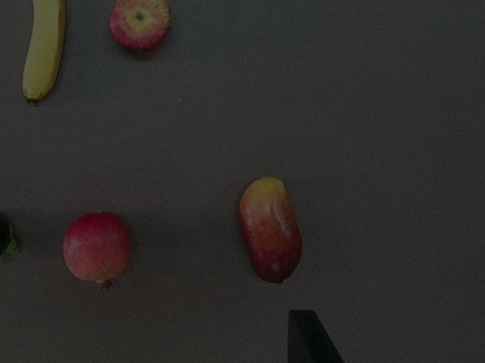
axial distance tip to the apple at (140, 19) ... 40.3 centimeters
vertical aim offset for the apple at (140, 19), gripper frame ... up by 13.8 centimeters
